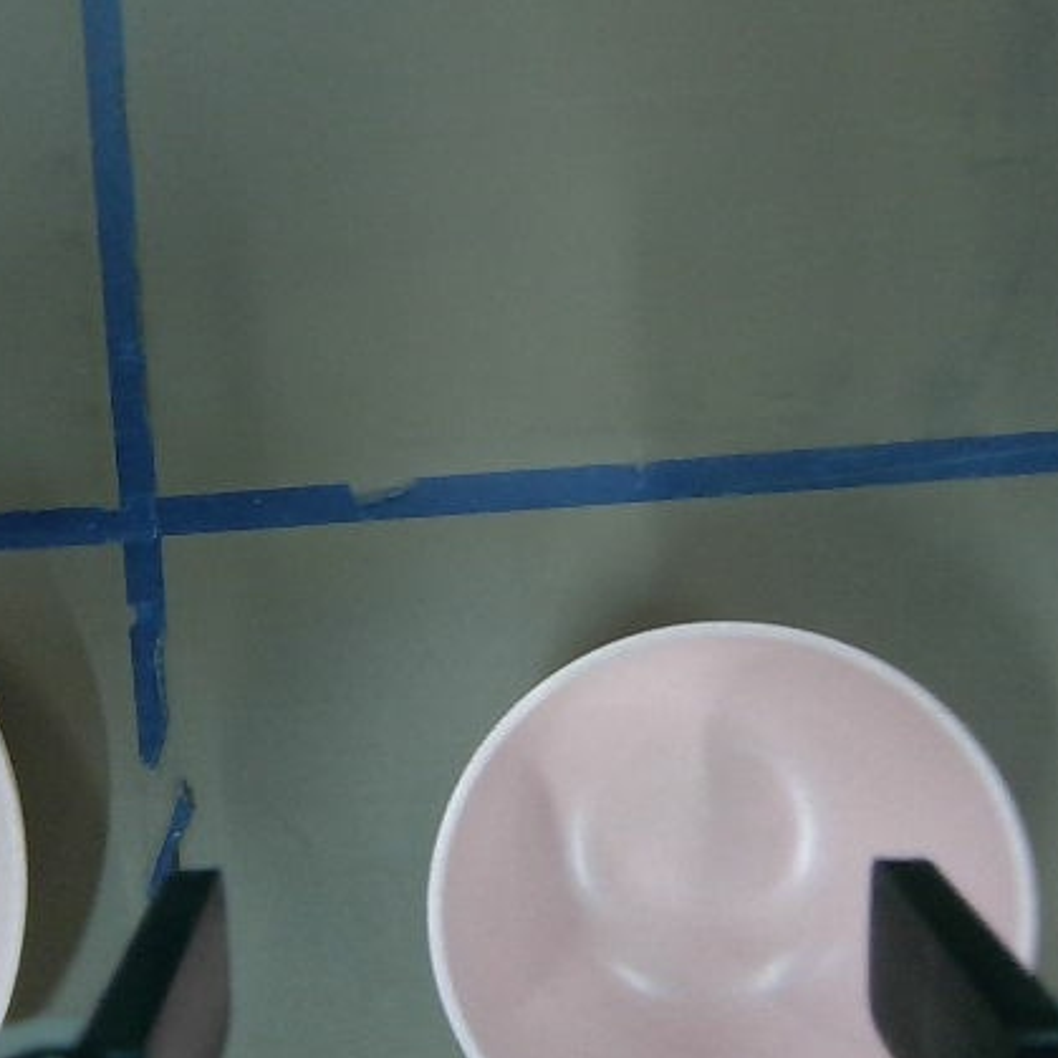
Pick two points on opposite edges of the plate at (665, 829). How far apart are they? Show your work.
Actual span ≈ 12.0 cm
Edges: (435, 853), (1028, 853)
Span in pixels = 1028 - 435 = 593 px
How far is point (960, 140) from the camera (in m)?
0.271
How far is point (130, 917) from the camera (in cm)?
29.9
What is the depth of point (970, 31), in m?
0.270
